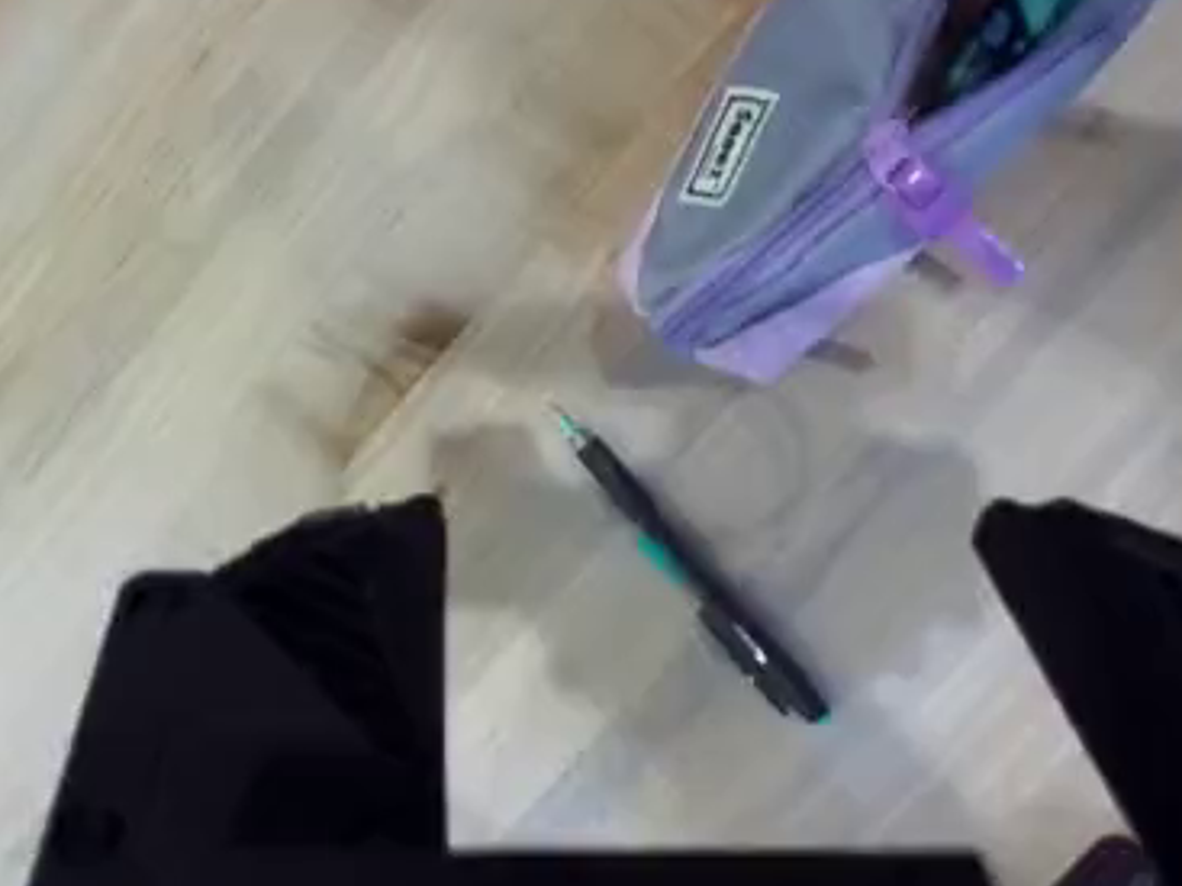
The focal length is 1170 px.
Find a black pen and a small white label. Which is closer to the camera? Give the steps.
Black pen: at (748, 639), depth: about 41.6 cm
Small white label: at (748, 104), depth: about 36.6 cm
Compare the depths: 36.6 < 41.6
Closer: small white label
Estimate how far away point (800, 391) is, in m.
0.423
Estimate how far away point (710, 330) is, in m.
0.357
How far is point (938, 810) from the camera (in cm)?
41.8
